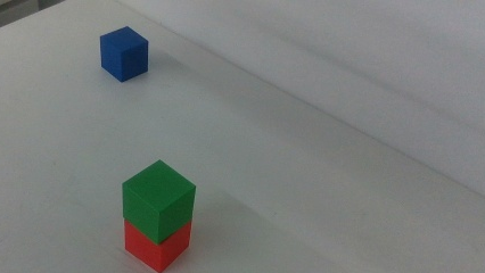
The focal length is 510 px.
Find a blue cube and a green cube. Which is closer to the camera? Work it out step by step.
Blue cube: pixel (124, 46), depth ≈ 72.6 cm
Green cube: pixel (159, 192), depth ≈ 48.2 cm
Compare the depths: 48.2 < 72.6
Answer: green cube
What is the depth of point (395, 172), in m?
0.66
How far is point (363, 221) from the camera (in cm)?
60.7
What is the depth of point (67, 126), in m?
0.68
